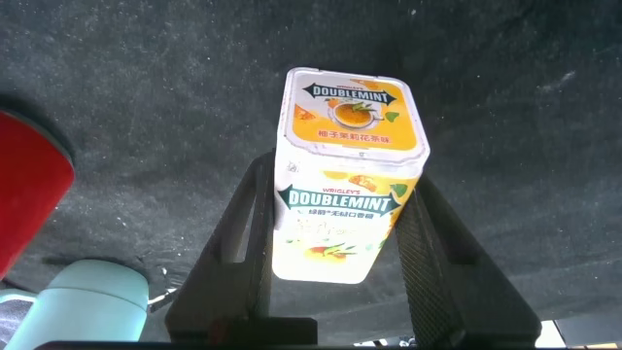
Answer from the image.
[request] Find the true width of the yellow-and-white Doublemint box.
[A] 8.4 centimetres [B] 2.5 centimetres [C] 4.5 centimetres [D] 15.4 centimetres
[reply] [C] 4.5 centimetres
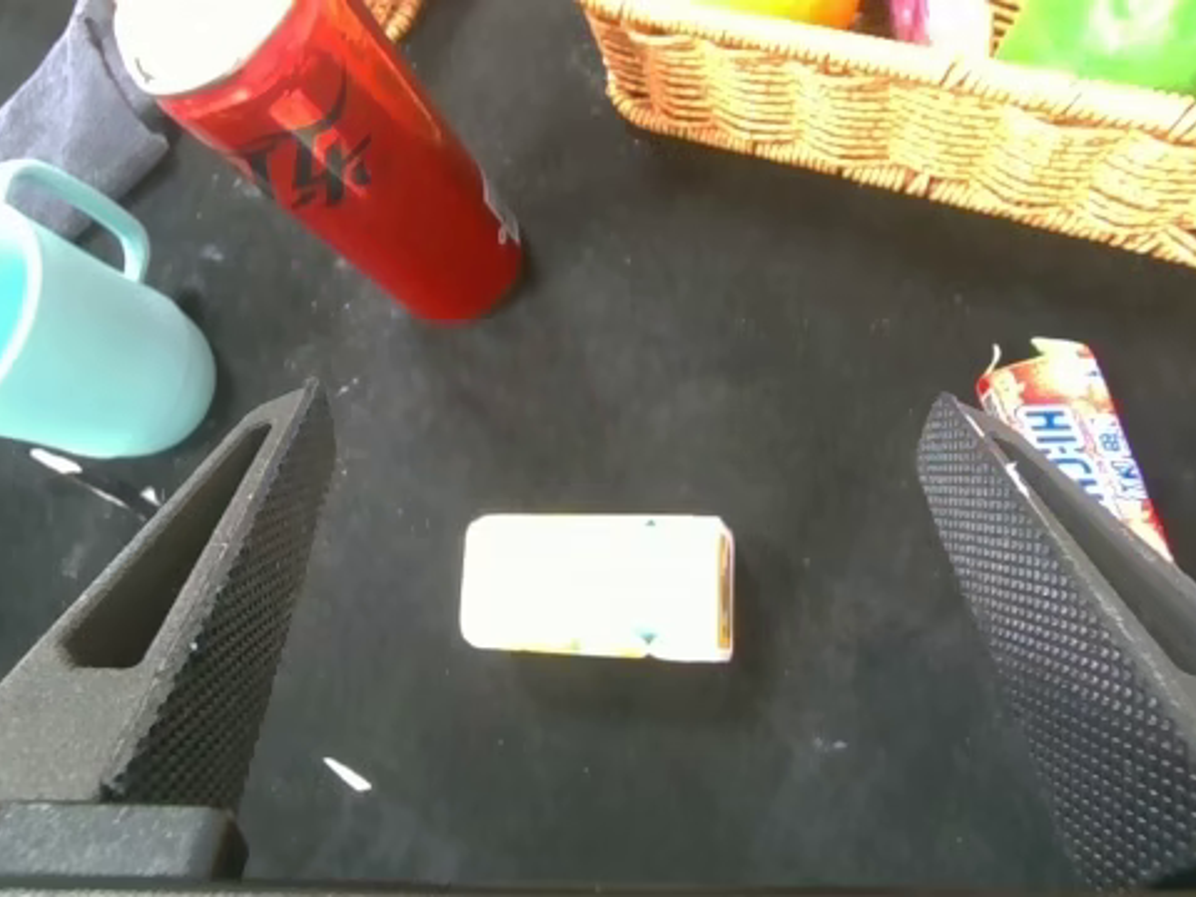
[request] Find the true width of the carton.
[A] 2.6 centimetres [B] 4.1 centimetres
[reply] [B] 4.1 centimetres
